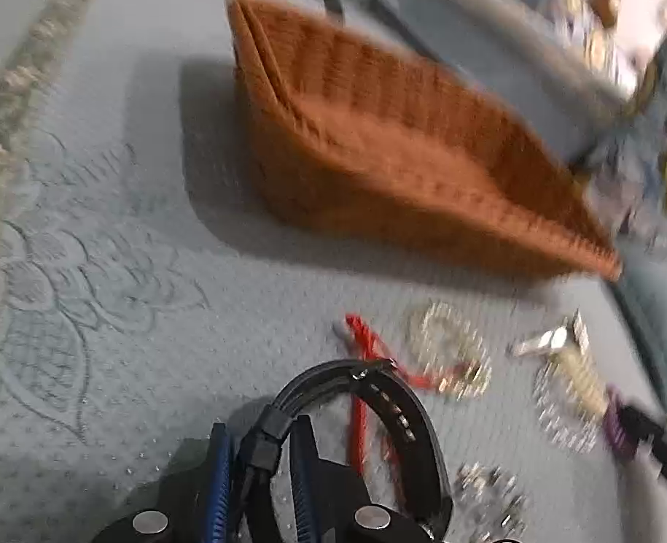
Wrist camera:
Query: How far away does the black watch at <388, 415> sit from the point where this was shot (millimetres)? Reply in plain English.
Result: Close to 154 mm.
Query: What depth does the camera see point <134, 90> at (millimetres)? Reply in plain English.
Result: It's about 238 mm away.
Query: how far away is point <312, 105> from the camera in this shot
I need it in millimetres. Reply in plain English.
Result: Its depth is about 304 mm.
Query: Looking at this photo, what's the depth of point <474, 101> (millimetres)? Reply in plain English.
Result: 366 mm or so.
